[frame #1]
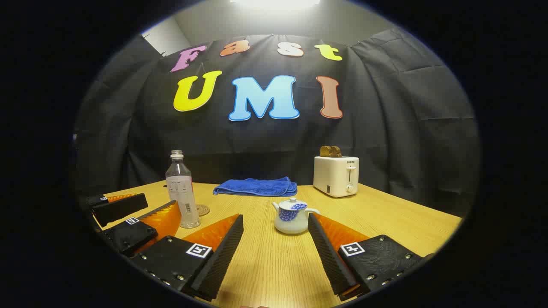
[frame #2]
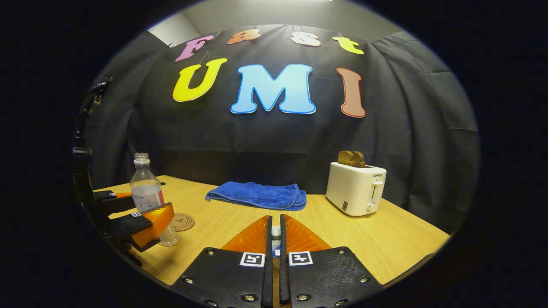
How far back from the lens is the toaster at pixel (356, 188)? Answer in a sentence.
The camera is separated from the toaster at pixel (356, 188) by 31.9 centimetres.

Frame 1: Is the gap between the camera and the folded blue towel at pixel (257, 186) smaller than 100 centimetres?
Yes.

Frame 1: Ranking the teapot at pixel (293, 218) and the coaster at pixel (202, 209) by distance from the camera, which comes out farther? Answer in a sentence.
Between the teapot at pixel (293, 218) and the coaster at pixel (202, 209), the greater distance from the camera belongs to the coaster.

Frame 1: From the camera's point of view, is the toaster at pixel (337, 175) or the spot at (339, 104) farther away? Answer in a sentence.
As for the spot at (339, 104) and the toaster at pixel (337, 175), the farther away is the spot at (339, 104).

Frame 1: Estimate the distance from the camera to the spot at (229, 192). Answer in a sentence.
The distance between the lens and the spot at (229, 192) is 52.5 centimetres.

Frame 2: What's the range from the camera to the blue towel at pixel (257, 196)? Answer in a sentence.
By my estimate, the blue towel at pixel (257, 196) is 43.5 centimetres from the camera.

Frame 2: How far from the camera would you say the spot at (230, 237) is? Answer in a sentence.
The distance between the lens and the spot at (230, 237) is 23.7 centimetres.

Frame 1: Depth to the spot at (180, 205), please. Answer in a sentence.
Seen from the camera, the spot at (180, 205) lies at a depth of 22.0 centimetres.

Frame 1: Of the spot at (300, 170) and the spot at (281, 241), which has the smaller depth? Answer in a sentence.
The spot at (300, 170) and the spot at (281, 241) differ in depth, and the closer of them is the spot at (281, 241).

